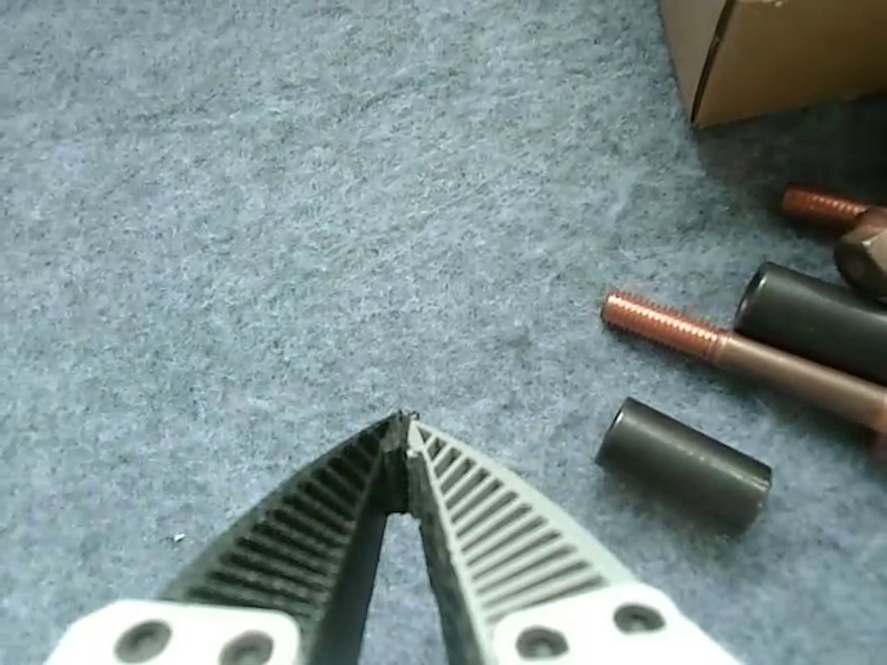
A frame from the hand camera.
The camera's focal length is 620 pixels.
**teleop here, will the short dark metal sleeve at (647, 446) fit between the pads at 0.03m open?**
Yes

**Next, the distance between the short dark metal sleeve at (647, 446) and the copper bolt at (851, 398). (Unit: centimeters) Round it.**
approx 5cm

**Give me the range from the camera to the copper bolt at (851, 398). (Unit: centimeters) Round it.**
I'd estimate 14cm.

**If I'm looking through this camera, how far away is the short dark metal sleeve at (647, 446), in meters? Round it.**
Roughly 0.14m from the viewpoint.

